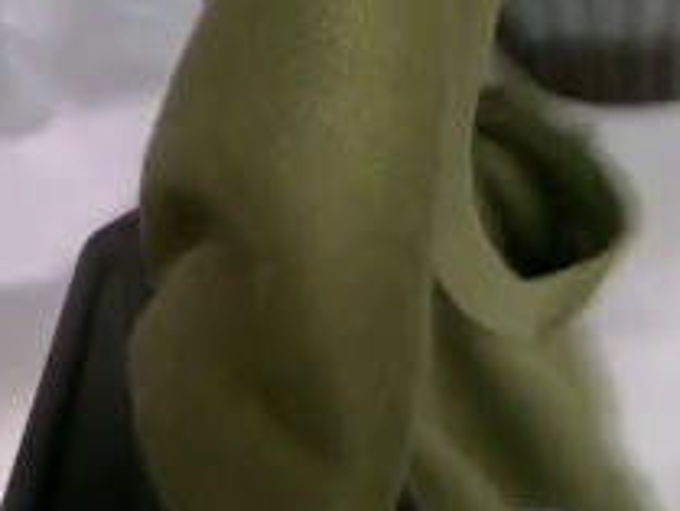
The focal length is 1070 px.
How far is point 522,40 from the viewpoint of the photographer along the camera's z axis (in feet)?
3.711

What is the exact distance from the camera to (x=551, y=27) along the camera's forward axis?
1.075 meters

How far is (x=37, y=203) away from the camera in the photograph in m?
0.620

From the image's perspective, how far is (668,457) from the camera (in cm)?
108.1

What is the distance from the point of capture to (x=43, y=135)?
594 millimetres

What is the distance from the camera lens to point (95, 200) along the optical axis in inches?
24.40

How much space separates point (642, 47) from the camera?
3.563 feet
